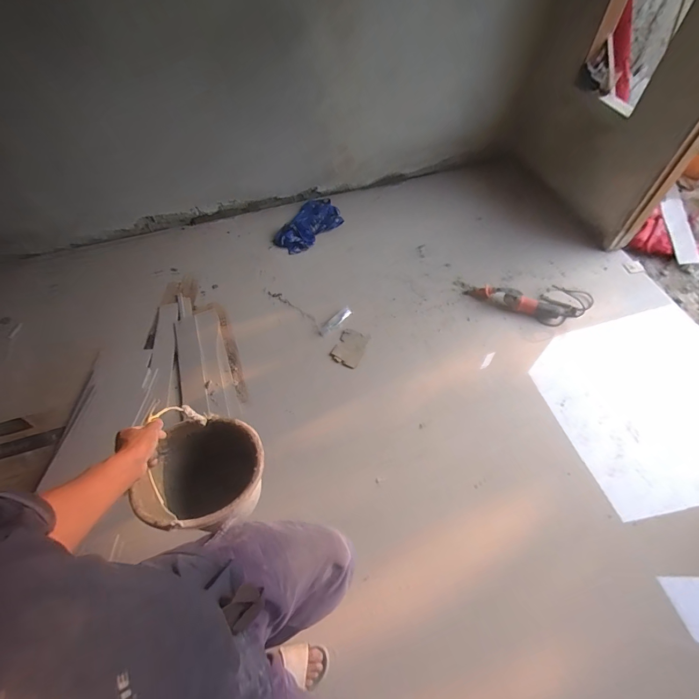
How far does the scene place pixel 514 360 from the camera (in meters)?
1.554

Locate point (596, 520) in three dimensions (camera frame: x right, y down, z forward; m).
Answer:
(0.852, 0.590, 1.234)

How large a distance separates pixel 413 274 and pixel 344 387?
0.743 metres

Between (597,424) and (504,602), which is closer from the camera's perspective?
(504,602)

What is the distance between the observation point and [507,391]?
4.903 ft

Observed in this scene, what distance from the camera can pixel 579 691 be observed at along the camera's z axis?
0.956 meters

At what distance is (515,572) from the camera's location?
3.686ft

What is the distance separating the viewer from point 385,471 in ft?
4.332

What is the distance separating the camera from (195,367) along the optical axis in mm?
1591

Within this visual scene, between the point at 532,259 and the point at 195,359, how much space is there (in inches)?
67.46

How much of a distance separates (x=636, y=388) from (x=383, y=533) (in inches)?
46.35

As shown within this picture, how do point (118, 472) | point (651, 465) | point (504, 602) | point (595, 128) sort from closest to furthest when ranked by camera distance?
point (118, 472)
point (504, 602)
point (651, 465)
point (595, 128)

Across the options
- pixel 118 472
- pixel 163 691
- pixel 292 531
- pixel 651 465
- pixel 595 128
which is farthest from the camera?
pixel 595 128

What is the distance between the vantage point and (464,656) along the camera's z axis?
102.7cm

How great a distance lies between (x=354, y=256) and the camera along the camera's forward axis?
1.941 metres

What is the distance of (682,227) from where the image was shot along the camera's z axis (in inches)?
71.73

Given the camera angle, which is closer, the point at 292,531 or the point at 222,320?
the point at 292,531

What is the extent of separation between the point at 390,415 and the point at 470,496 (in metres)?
0.403

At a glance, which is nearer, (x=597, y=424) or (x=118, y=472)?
(x=118, y=472)

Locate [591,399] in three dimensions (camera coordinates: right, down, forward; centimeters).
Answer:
(97.0, 20.1, 143.4)

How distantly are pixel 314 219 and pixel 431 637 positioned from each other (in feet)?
6.178

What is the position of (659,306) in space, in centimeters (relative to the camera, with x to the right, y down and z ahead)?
(140.7, -19.6, 162.4)

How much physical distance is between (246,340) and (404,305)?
766 mm
